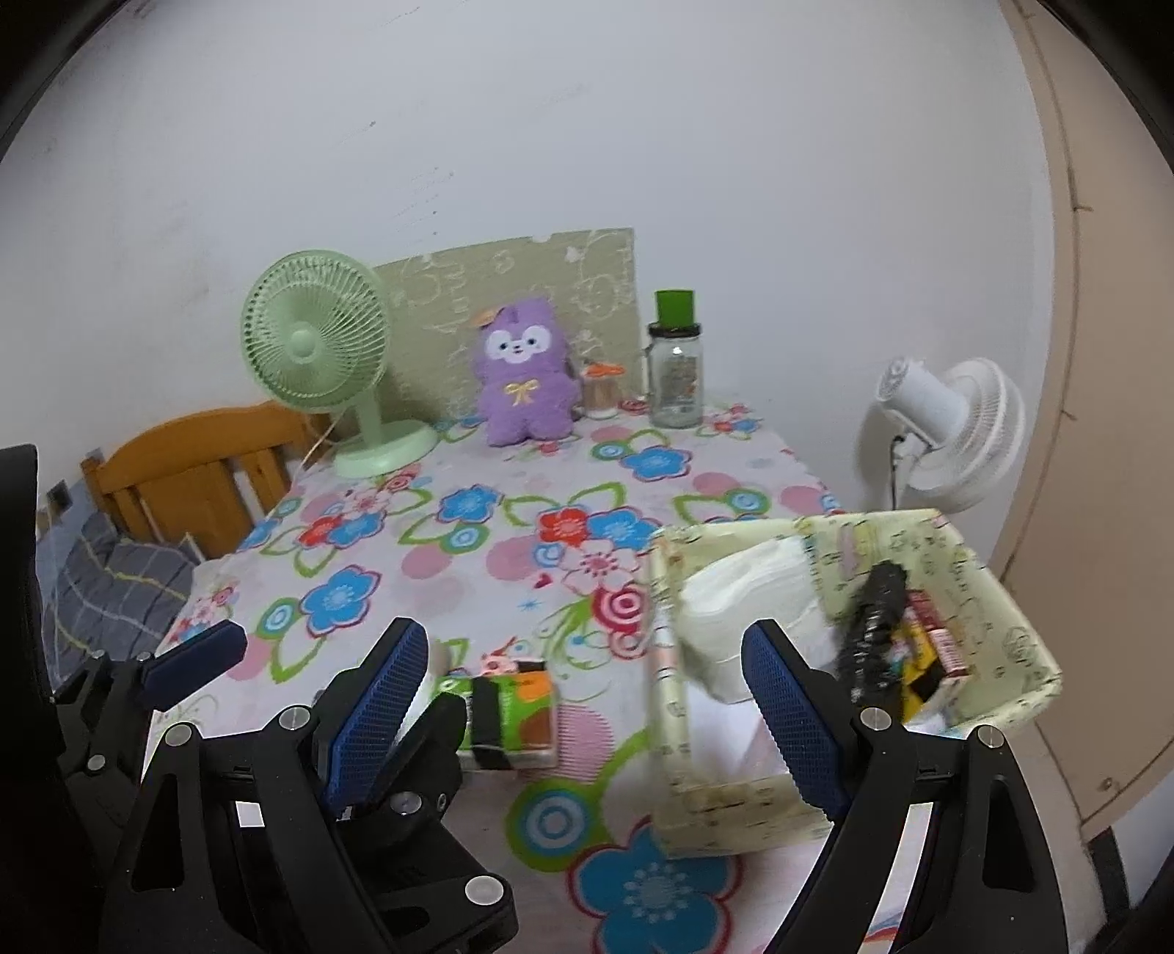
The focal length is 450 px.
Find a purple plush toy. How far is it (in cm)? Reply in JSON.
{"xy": [519, 362], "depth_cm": 58.7}
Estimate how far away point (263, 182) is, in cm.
47.9
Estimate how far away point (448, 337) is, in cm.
67.0
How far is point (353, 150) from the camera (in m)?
0.483
